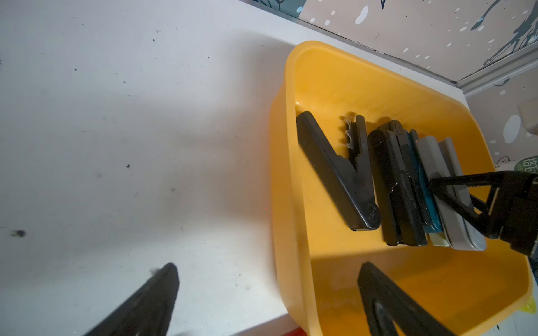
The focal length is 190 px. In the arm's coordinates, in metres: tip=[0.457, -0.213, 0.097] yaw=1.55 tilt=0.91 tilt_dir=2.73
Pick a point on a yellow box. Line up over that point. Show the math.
Yellow box: pixel (471, 288)
Spot straight below the gripper: (227, 257)
Error right in the picture ≈ 0.290 m
Error up in the picture ≈ -0.041 m
Picture right, in the arm's axes = (cos(yaw), sin(yaw)) = (cos(1.55), sin(1.55)) = (0.021, 1.000)
Picture up, in the arm's axes = (-sin(yaw), cos(yaw)) = (-1.000, 0.021)
Move = error right × picture right + error up × picture up = 0.290 × (0.021, 1.000) + (-0.041) × (-1.000, 0.021) = (0.047, 0.289) m
Target = tip + move = (0.457, -0.213) + (0.047, 0.289) = (0.504, 0.076) m
Length of the move = √(0.047² + 0.289²) = 0.293 m
Lined up to begin with (within 0.02 m)? 0.293 ≥ 0.02, so no
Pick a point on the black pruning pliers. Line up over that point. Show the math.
Black pruning pliers: pixel (344, 175)
Spot straight below the gripper: (227, 257)
Error right in the picture ≈ 0.112 m
Error up in the picture ≈ 0.073 m
Picture right, in the arm's axes = (cos(yaw), sin(yaw)) = (cos(1.55), sin(1.55)) = (0.021, 1.000)
Picture up, in the arm's axes = (-sin(yaw), cos(yaw)) = (-1.000, 0.021)
Move = error right × picture right + error up × picture up = 0.112 × (0.021, 1.000) + 0.073 × (-1.000, 0.021) = (-0.071, 0.114) m
Target = tip + move = (0.457, -0.213) + (-0.071, 0.114) = (0.386, -0.099) m
Length of the move = √((-0.071)² + 0.114²) = 0.134 m
Lined up to begin with (within 0.02 m)? 0.134 ≥ 0.02, so no
